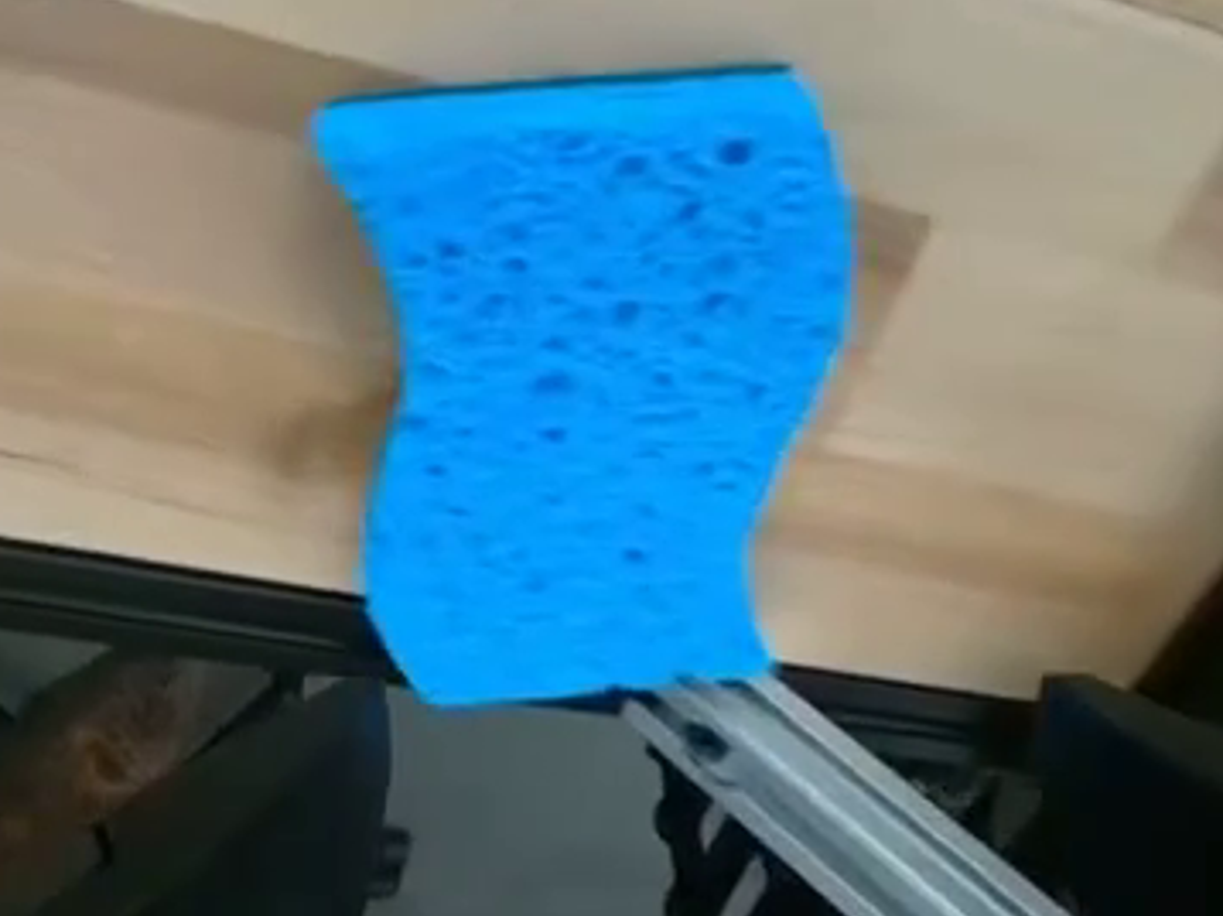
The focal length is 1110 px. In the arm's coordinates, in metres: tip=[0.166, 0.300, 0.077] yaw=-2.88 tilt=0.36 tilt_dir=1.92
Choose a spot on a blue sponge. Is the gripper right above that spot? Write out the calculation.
Blue sponge: pixel (579, 374)
Where the gripper would land: (683, 333)
Gap right in the image: about -0.016 m
Gap up in the image: about -0.006 m
Image right, in the arm's axes = (cos(yaw), sin(yaw)) = (cos(-2.88), sin(-2.88)) = (-0.966, -0.259)
Image up, in the arm's axes = (-sin(yaw), cos(yaw)) = (0.259, -0.966)
Move = gap right * image right + gap up * image up = -0.016 * (-0.966, -0.259) + (-0.006) * (0.259, -0.966) = (0.014, 0.010) m
New position = tip + move = (0.166, 0.300) + (0.014, 0.010) = (0.180, 0.310) m
Distance to move = sqrt(0.014^2 + 0.010^2) = 0.017 m
Lined up (within 0.02 m)? 0.017 < 0.02, so yes
